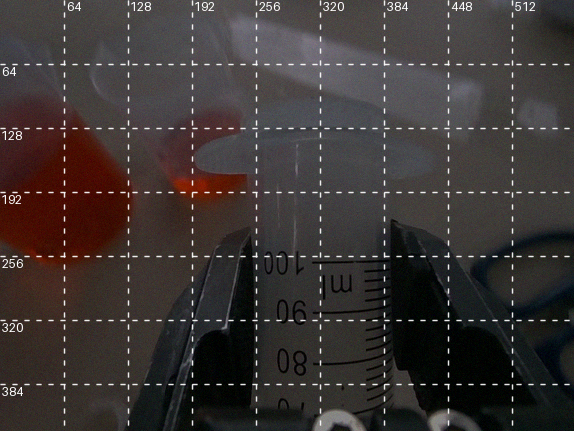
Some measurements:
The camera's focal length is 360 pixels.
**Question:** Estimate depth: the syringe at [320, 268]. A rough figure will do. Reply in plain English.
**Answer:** From the look of it, the syringe at [320, 268] is 77 mm from the camera.

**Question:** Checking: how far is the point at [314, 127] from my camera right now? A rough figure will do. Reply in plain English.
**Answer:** The range from the camera to the point at [314, 127] is 82 mm.

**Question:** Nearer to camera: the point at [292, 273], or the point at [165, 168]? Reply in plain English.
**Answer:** The nearer to the camera, of the point at [292, 273] and the point at [165, 168], is the point at [292, 273].

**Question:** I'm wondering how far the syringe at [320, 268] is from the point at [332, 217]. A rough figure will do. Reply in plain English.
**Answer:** A string stretched from the point at [332, 217] to the syringe at [320, 268] would measure 12 mm.

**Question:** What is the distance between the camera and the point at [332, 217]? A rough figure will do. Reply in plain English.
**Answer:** The distance between the lens and the point at [332, 217] is 79 mm.

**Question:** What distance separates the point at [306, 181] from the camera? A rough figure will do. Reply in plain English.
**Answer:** The picture puts the point at [306, 181] at a depth of 80 mm.

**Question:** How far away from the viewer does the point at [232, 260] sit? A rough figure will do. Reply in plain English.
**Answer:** The point at [232, 260] is at a depth of 77 mm.

